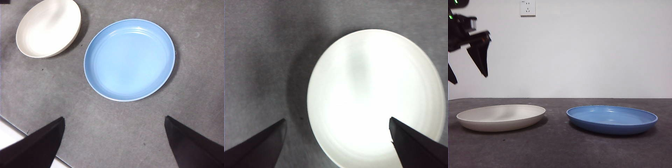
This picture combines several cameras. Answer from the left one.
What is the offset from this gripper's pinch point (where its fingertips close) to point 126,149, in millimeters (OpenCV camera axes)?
(22, 97, 181)

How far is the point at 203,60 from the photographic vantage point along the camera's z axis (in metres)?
0.328

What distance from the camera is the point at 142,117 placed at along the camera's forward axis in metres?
0.318

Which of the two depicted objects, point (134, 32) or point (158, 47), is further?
point (134, 32)

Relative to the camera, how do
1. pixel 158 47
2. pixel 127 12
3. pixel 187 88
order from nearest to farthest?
pixel 187 88
pixel 158 47
pixel 127 12

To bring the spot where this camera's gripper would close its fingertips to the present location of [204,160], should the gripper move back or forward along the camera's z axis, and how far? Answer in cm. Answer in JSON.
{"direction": "back", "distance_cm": 4.7}

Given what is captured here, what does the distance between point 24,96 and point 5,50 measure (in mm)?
183

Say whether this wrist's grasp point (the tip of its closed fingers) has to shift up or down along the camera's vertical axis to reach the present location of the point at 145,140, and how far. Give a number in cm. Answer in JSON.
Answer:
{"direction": "down", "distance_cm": 7.9}

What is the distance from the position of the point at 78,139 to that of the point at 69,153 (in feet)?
0.106

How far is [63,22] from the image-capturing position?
444 millimetres

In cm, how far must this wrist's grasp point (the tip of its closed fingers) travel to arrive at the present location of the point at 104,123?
21.7

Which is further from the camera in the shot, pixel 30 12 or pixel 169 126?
pixel 30 12

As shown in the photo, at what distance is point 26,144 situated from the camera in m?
0.081

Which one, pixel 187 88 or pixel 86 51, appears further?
pixel 86 51

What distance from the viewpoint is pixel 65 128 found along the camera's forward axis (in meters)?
0.348

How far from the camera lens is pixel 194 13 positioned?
36.8cm

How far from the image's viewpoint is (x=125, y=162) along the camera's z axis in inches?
11.70

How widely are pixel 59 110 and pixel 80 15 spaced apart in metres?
0.247

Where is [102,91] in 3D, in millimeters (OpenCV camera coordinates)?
(-28, 17, 340)

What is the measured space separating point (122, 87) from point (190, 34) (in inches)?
7.57

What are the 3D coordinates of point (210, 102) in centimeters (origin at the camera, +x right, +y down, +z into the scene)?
(18.0, 3.6, 29.8)

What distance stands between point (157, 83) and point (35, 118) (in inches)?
11.44

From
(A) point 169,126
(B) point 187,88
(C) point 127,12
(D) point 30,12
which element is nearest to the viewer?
(A) point 169,126

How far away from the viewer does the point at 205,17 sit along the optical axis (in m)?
0.358

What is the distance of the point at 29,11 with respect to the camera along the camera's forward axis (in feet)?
1.522

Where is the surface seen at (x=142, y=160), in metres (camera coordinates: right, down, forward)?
(0.051, 0.142, 0.292)

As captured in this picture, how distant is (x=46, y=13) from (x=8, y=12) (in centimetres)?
18.0
